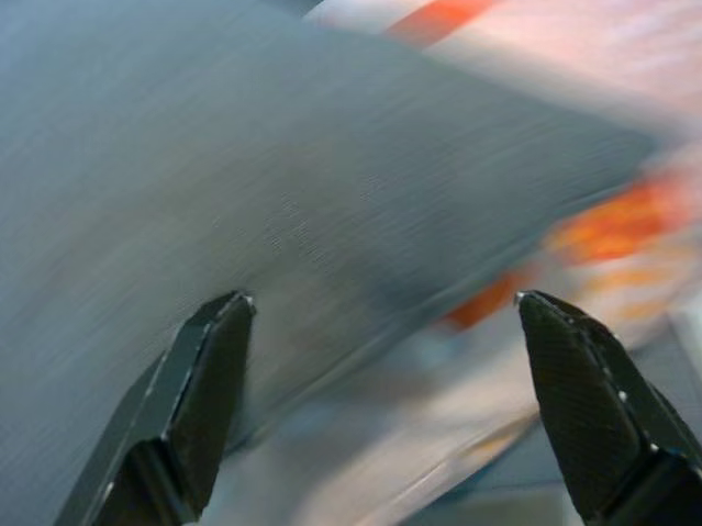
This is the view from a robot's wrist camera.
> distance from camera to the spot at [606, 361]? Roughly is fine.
~8 cm
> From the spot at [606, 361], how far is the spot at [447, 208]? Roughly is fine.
~6 cm
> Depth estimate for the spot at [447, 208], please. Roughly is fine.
~12 cm
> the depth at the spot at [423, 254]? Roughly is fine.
~12 cm
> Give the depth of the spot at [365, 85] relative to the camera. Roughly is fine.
~12 cm
